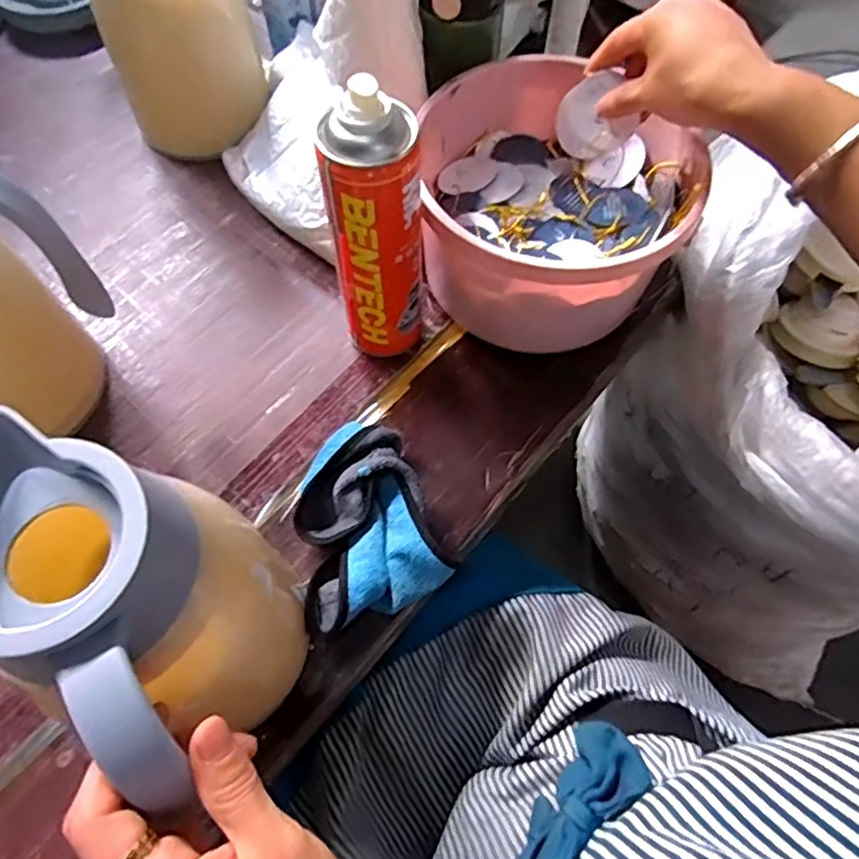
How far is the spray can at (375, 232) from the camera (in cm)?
46.2
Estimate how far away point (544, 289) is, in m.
0.48
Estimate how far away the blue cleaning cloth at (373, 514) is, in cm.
47.1
